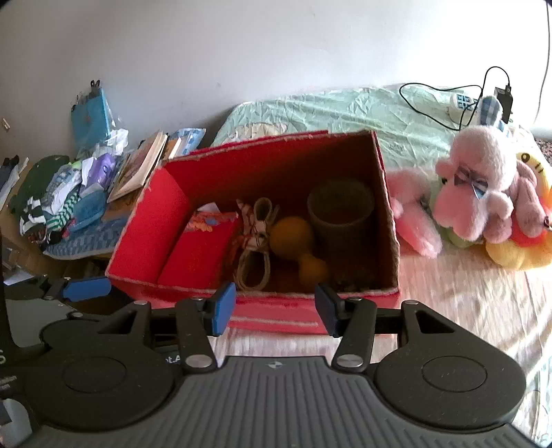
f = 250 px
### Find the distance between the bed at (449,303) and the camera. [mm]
~241 millimeters.

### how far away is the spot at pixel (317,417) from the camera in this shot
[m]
~0.039 meters.

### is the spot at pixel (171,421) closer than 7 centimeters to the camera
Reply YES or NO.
YES.

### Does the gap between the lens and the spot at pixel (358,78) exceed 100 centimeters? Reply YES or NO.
NO.

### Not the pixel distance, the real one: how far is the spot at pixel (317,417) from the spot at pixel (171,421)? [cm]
~2.8 centimeters.

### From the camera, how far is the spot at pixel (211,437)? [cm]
~3.3 centimeters.

